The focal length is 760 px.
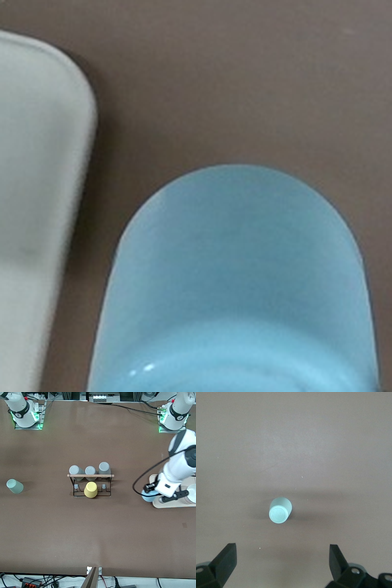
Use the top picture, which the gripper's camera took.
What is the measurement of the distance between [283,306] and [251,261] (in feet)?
0.057

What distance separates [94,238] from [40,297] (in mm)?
40

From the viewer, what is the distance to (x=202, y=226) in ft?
0.597

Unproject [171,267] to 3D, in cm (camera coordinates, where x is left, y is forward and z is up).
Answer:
(0.5, 16.8, -1.5)

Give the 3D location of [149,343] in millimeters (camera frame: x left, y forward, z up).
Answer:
(8, 145, -27)

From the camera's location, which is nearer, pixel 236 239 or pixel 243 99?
pixel 236 239

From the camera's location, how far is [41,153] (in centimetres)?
37.0

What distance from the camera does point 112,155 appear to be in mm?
372

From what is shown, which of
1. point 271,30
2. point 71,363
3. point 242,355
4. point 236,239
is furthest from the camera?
point 71,363

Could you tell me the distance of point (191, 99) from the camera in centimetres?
36.5

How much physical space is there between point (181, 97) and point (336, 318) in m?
0.224

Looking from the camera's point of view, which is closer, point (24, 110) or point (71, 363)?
point (24, 110)

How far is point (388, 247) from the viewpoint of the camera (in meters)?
0.380

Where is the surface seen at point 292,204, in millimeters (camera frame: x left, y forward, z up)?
(-25, 196, -2)

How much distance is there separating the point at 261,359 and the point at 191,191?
0.239ft

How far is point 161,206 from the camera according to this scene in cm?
20.3

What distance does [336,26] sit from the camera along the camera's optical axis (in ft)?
1.163

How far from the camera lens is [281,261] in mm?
167

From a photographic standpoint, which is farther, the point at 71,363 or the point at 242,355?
the point at 71,363

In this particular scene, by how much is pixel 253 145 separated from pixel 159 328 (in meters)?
0.230

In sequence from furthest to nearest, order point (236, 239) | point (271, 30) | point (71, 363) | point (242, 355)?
point (71, 363) → point (271, 30) → point (236, 239) → point (242, 355)

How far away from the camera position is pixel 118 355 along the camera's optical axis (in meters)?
0.149

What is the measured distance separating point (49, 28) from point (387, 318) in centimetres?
22.0
